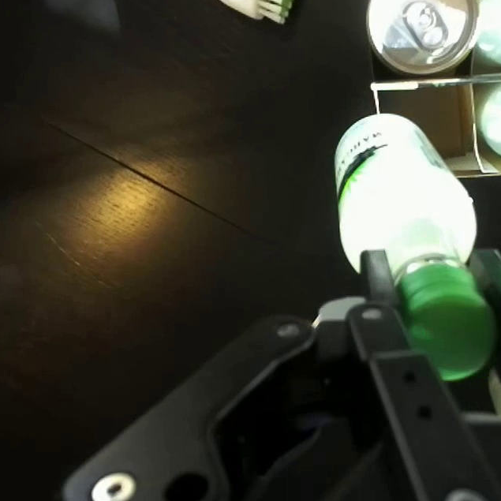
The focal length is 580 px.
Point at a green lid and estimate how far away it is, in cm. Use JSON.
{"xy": [446, 312], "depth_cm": 14.0}
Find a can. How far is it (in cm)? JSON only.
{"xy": [425, 2], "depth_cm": 28.4}
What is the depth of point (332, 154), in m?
0.46
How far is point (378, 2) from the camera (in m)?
0.28
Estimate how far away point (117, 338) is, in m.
0.53
